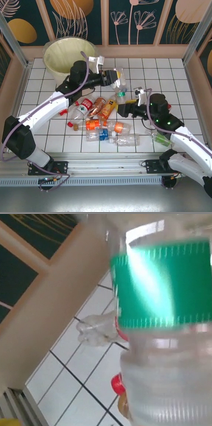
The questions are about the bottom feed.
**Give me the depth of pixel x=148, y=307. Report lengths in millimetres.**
Pixel x=148, y=307 sits about 70 mm away.

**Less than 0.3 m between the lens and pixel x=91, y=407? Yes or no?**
no

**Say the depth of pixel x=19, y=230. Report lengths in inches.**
Pixel x=19, y=230 sits about 28.2 in away.

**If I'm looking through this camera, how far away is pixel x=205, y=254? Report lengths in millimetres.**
65 mm, roughly.

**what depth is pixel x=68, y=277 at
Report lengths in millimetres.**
It's about 791 mm away.

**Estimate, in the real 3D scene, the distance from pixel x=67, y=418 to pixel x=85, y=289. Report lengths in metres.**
Best guess: 0.377 m.

